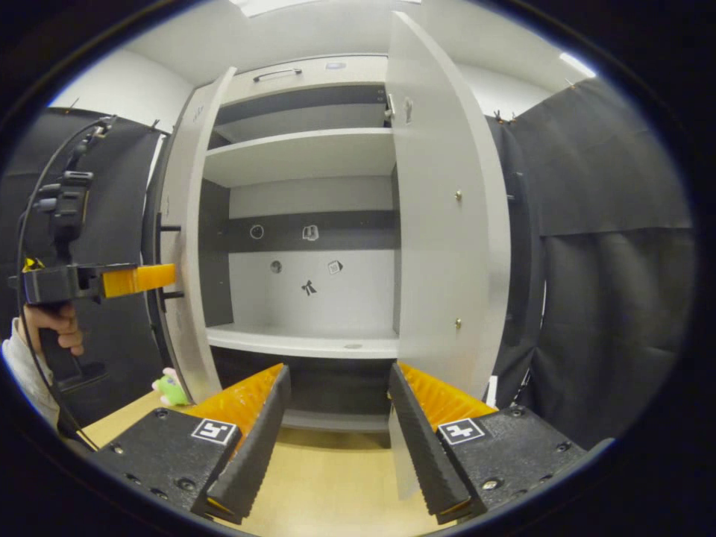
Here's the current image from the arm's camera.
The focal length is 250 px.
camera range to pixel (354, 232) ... 61.9 cm
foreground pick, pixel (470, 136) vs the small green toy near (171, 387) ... pixel (470, 136)
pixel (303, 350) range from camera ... 42.5 cm
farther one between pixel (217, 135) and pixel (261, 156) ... pixel (217, 135)
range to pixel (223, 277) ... 60.9 cm
